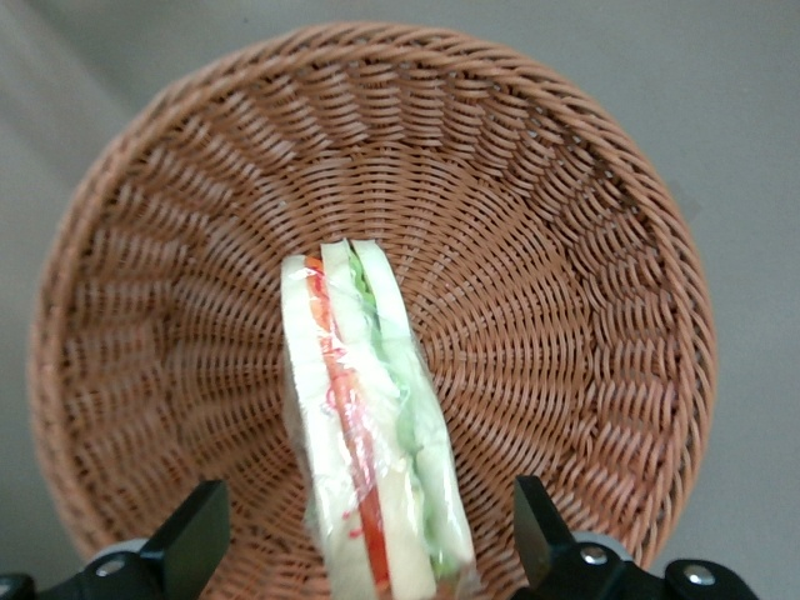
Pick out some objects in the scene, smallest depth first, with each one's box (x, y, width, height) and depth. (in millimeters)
wrapped sandwich: [281, 241, 194, 359]; 167 mm
brown wicker basket: [29, 24, 686, 575]; 250 mm

